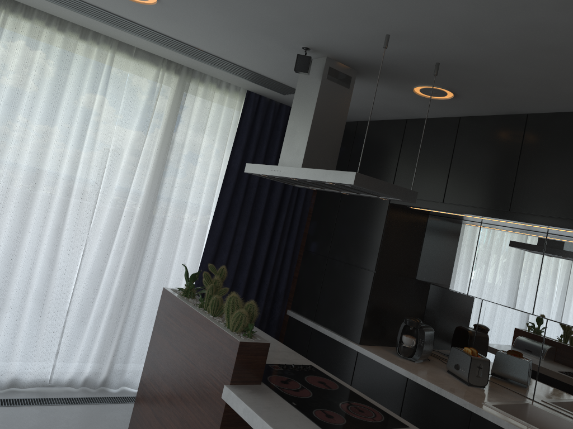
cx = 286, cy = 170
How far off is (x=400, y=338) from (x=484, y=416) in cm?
95

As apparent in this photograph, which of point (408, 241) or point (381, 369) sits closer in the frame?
point (381, 369)

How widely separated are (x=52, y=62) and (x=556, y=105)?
3.27 meters

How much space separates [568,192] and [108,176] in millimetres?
3033

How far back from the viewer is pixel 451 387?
3.16 meters

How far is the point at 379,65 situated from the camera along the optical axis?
2.84 metres

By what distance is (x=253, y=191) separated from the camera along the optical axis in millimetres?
4280

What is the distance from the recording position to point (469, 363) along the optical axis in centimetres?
330

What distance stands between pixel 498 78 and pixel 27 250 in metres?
3.20

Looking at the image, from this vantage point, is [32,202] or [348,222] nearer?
[32,202]

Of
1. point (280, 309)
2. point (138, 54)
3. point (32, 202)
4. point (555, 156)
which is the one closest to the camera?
point (555, 156)

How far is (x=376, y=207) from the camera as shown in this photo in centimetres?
395

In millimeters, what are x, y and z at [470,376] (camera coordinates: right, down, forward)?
(1222, 1373, 3285)

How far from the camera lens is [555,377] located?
3.22 m

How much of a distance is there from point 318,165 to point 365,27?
869mm

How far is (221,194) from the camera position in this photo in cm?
413

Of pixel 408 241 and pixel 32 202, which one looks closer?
pixel 32 202

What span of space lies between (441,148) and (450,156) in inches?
4.3

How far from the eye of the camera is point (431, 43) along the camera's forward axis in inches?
93.8

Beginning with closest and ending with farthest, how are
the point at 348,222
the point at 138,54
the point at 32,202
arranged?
the point at 32,202
the point at 138,54
the point at 348,222

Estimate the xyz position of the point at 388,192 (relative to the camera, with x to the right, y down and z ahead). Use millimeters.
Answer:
(501, 111, 2426)

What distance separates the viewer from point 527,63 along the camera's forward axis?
236 cm

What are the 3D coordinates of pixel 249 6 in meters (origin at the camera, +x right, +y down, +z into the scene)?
(-0.18, -0.81, 2.44)
